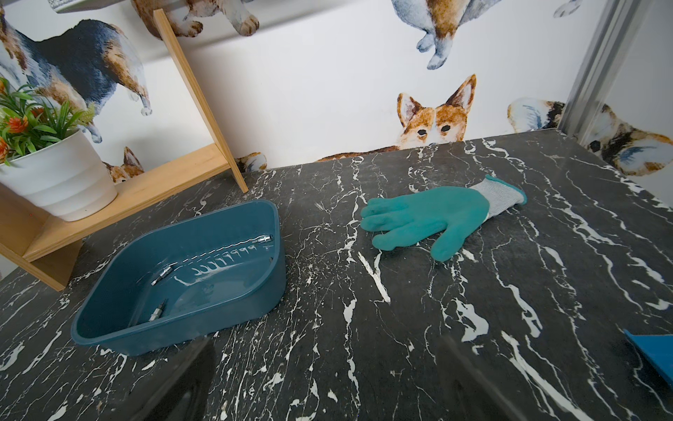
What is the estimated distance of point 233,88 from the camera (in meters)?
0.51

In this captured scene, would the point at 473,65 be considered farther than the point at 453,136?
No

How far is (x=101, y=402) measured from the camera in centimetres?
26.2

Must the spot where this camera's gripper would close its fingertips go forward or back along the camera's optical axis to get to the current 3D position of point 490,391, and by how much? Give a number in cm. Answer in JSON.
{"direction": "back", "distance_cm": 3.2}

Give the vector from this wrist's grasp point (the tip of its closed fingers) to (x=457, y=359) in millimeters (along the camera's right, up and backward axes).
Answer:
(43, 5, 17)

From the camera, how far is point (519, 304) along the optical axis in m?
0.24

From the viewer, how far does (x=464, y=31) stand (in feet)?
1.34

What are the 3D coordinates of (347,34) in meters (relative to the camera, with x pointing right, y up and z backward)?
(0.040, 0.306, -0.433)

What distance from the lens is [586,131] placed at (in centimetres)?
43.3

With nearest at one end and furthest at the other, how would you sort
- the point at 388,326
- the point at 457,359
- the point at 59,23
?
the point at 457,359 < the point at 388,326 < the point at 59,23

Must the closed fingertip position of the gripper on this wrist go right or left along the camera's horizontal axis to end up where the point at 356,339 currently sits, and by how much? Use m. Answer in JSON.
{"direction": "right", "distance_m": 0.032}

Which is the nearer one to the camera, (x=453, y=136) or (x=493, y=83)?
(x=493, y=83)

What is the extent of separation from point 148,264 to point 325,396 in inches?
16.60

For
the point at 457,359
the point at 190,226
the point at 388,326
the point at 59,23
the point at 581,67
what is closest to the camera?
the point at 457,359

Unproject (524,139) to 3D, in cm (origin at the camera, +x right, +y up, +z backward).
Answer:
(37.5, 12.9, -44.4)

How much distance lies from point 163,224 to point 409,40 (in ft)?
1.95

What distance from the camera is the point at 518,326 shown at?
0.745 feet

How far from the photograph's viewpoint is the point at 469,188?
352mm

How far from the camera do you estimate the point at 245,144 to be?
588mm

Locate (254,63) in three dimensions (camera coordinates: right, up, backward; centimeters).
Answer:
(-14.6, 28.4, -47.9)

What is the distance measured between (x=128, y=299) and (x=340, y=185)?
1.233ft

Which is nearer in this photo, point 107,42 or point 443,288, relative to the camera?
point 443,288

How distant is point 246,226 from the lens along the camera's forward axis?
1.279 feet

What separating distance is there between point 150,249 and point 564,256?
56.1cm

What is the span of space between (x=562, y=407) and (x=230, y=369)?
299 mm

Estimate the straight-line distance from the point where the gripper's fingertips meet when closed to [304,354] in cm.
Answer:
18.2

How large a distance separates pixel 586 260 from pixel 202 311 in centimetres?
41.8
